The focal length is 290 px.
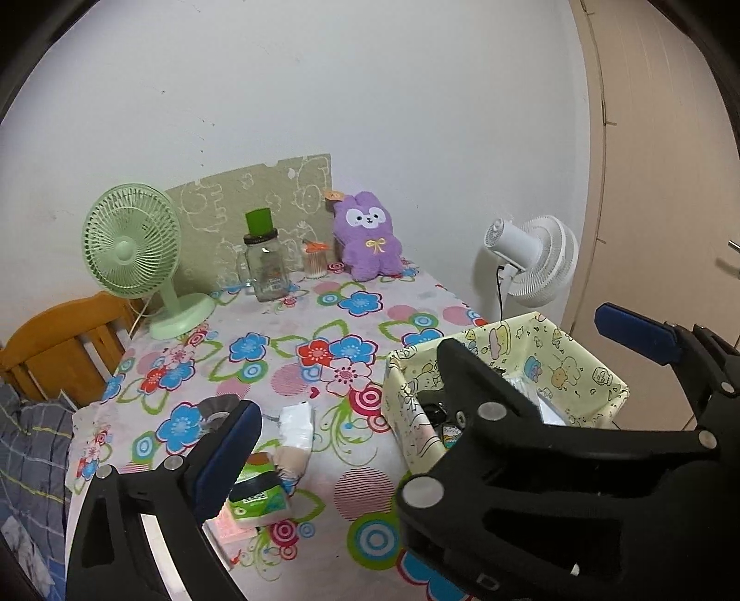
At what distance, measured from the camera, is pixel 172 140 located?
42.1 cm

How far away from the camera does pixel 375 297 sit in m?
0.55

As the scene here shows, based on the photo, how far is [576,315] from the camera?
1.09 metres

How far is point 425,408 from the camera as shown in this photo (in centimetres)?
23.2

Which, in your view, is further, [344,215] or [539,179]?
[539,179]

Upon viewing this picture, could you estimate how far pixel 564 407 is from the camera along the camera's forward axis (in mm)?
253

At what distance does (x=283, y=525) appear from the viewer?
20.4cm

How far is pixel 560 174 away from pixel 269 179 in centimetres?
101.4

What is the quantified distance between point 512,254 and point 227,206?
29.05 inches

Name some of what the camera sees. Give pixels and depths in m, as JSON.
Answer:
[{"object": "white packet", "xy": [296, 425], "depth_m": 0.290}, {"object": "green tissue pack", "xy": [257, 497], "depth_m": 0.205}]

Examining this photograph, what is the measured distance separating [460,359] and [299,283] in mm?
578

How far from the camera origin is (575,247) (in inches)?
24.15

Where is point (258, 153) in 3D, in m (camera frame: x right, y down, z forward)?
(-0.260, -0.386, 0.524)

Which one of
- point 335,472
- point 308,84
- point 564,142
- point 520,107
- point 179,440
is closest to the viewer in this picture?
point 335,472

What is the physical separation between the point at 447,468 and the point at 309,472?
246mm

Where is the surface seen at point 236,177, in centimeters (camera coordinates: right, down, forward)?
(-31.3, -33.4, 53.4)

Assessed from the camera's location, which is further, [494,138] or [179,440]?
[494,138]

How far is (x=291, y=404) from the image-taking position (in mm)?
334
